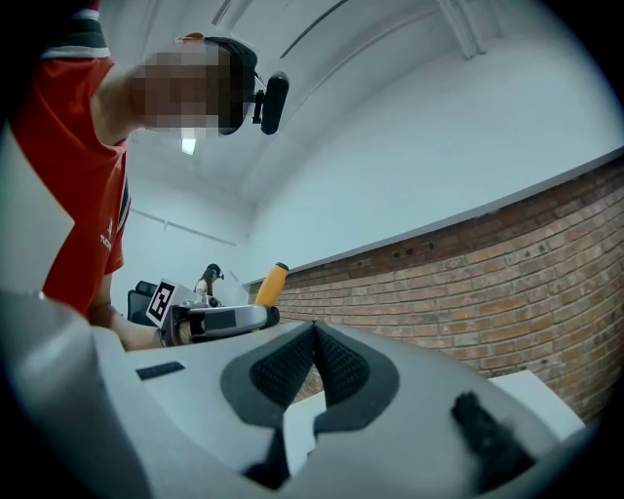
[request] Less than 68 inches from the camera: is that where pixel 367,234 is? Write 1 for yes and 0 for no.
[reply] 1
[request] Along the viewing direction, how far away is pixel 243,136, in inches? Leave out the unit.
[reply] 67.7
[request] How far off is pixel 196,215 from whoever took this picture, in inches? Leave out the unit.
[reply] 84.8
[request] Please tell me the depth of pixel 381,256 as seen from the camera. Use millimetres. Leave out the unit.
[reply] 844
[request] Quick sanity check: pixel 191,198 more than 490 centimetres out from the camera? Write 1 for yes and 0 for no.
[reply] 0
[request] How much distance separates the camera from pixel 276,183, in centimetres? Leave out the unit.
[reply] 241.2
